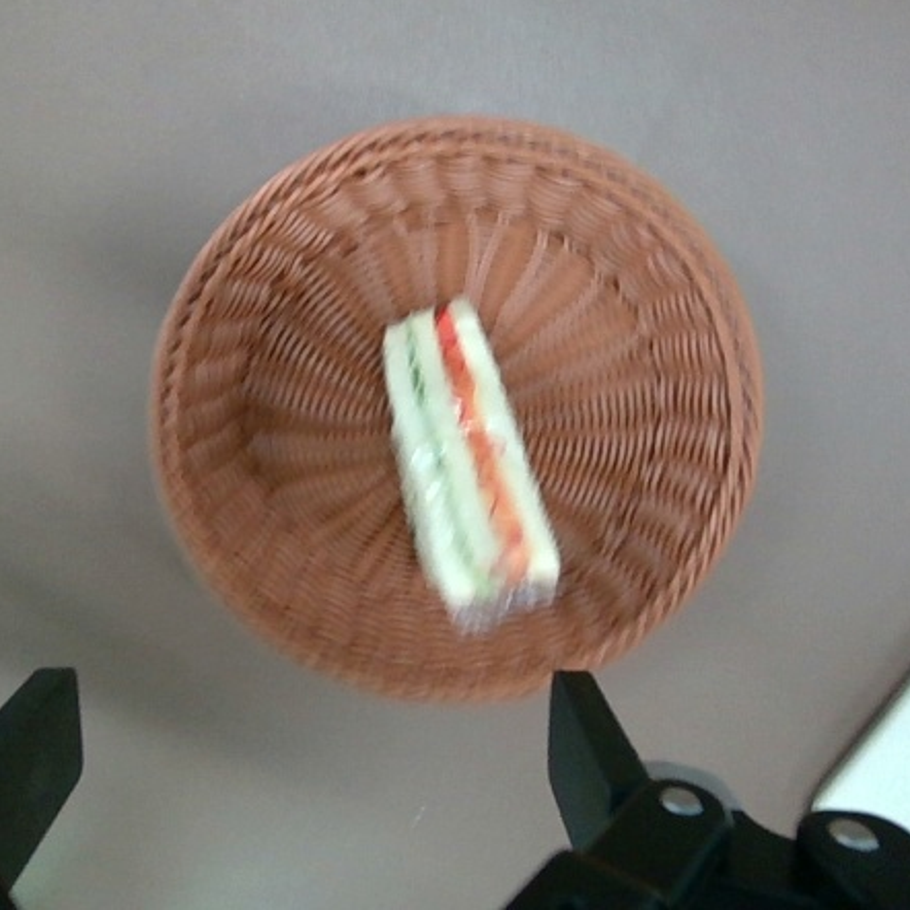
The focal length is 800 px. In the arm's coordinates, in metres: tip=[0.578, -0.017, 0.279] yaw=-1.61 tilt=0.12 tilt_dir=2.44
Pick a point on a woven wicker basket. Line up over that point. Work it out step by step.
Woven wicker basket: pixel (612, 375)
Going straight down, the gripper lands at: (386, 412)
Error right in the image ≈ 0.115 m
Error up in the image ≈ 0.011 m
Image right, in the arm's axes = (cos(yaw), sin(yaw)) = (cos(-1.61), sin(-1.61)) = (-0.039, -0.999)
Image up, in the arm's axes = (-sin(yaw), cos(yaw)) = (0.999, -0.039)
Move = error right · image right + error up · image up = 0.115 · (-0.039, -0.999) + 0.011 · (0.999, -0.039) = (0.007, -0.115) m
Goal = tip + move = (0.578, -0.017) + (0.007, -0.115) = (0.585, -0.132) m
Distance to move = √(0.007² + (-0.115)²) = 0.115 m
Lined up to begin with (within 0.02 m)? 0.115 ≥ 0.02, so no
